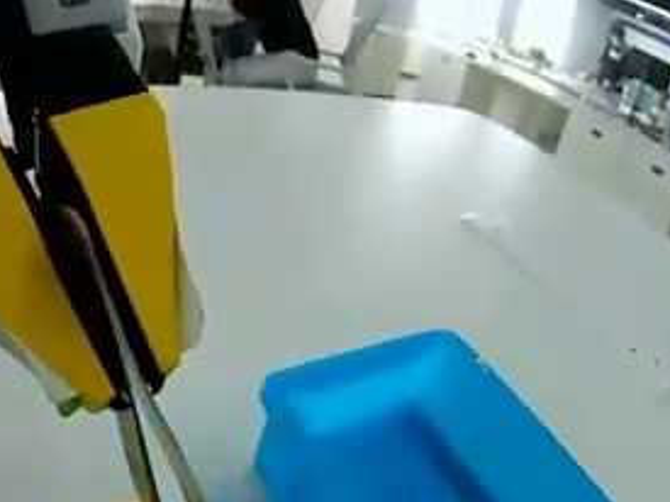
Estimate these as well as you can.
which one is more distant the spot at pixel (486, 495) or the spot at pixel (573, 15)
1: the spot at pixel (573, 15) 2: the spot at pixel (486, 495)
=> 1
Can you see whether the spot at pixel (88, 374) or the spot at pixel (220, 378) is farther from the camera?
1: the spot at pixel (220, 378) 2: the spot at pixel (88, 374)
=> 1
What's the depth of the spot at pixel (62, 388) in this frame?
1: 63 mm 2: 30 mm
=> 1
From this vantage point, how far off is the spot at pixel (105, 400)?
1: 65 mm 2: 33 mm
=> 1
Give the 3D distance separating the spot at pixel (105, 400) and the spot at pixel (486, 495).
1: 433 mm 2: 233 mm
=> 2
